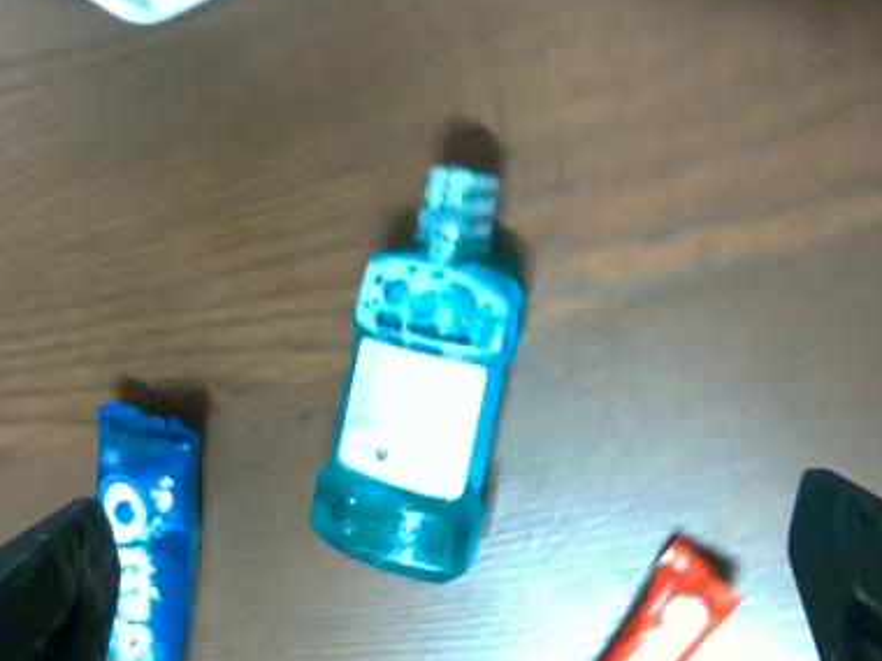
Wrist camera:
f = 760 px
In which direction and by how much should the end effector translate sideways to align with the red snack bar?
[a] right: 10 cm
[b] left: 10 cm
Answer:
a
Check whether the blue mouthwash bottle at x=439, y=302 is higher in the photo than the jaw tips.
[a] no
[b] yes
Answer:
b
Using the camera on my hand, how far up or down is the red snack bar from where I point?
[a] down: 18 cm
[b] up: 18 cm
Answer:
a
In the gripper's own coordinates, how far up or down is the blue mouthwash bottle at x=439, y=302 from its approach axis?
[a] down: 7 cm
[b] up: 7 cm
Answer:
a
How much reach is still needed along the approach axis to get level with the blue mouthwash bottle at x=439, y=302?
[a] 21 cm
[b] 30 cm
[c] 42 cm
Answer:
a
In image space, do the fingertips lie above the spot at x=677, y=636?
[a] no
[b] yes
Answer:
b
